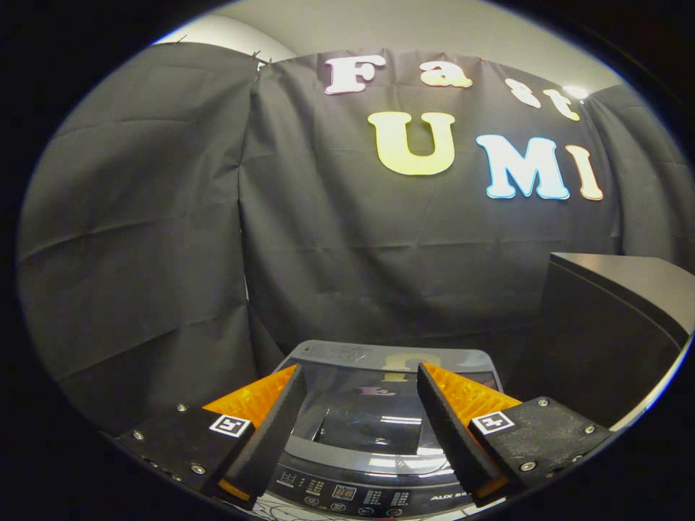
- How far away does the surface at (412, 307) sit from the point where this was shot?
- Roughly 79.3 cm
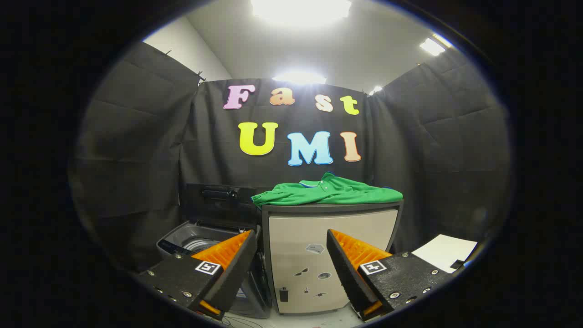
- How far away does the surface at (234, 173) sit from the point where this was shot?
- Roughly 105.8 cm
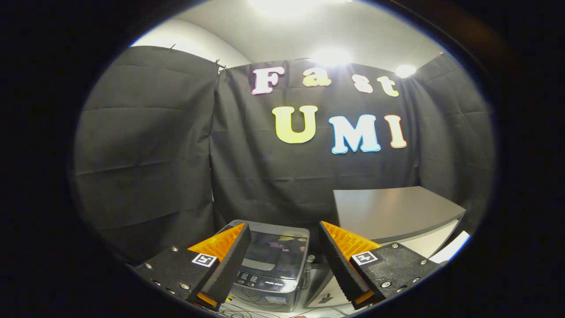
- How far away does the surface at (322, 83) sit from the point where this was shot?
- Roughly 96.2 cm
